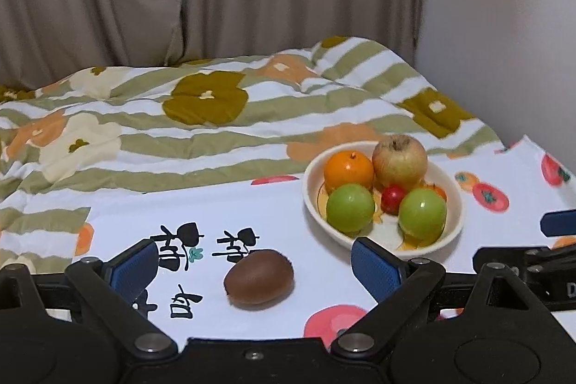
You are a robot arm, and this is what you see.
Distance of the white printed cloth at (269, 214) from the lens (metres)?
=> 0.403 metres.
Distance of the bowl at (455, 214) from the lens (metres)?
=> 0.346 metres.
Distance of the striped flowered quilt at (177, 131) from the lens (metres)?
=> 0.905 metres.
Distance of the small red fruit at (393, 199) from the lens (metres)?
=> 0.371 metres.
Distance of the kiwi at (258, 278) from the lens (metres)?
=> 0.294 metres.
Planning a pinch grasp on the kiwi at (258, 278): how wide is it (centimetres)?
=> 6.5 centimetres.
